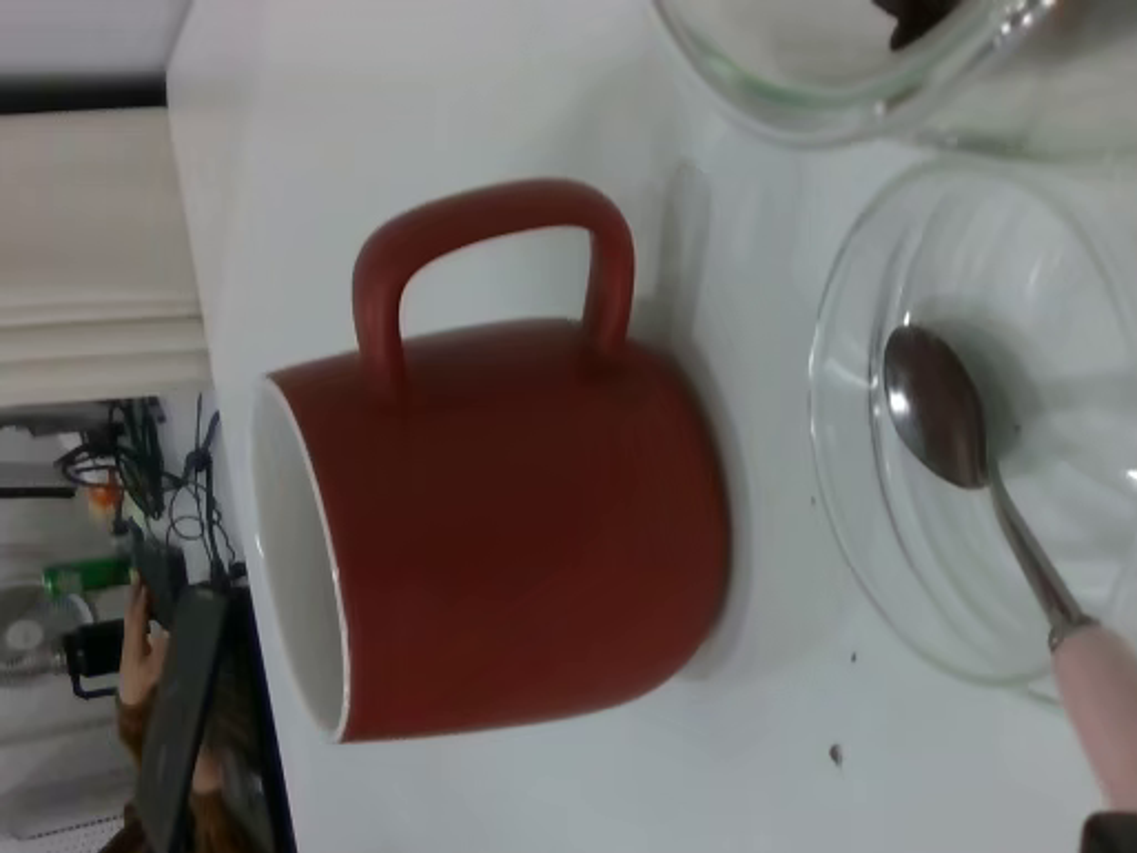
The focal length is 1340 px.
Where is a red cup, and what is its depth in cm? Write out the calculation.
Position in the image: (495, 510)
Opposite edges: (421, 208), (537, 720)
Apparent size = √((537 − 421)² + (720 − 208)²) = 525 px
True size ≈ 11.1 cm
Depth = focal length × true size ÷ apparent size = 1340 × 11.1 ÷ 525 = 28.3 cm
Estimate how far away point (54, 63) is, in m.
0.794
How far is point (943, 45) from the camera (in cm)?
12.1
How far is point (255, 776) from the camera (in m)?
1.305
